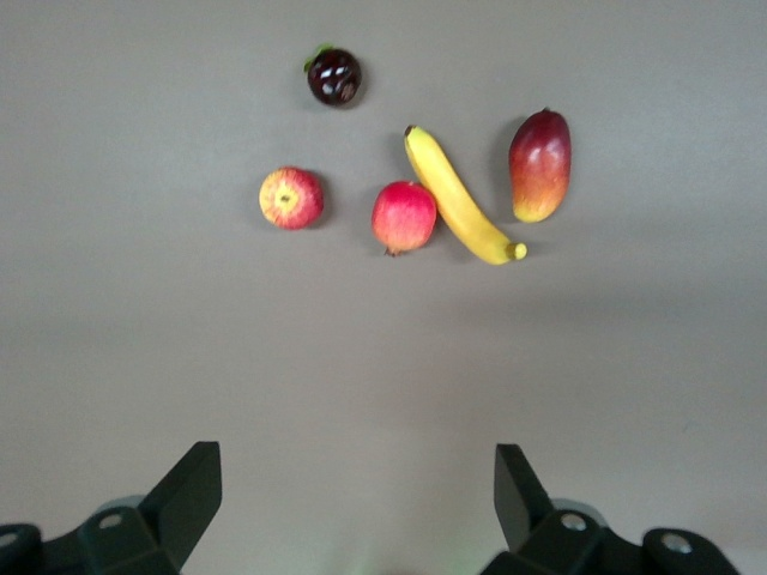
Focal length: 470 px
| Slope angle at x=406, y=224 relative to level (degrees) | 9 |
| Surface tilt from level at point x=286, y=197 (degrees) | 9 |
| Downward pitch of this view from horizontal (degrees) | 77 |
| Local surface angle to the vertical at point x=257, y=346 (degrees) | 90 |
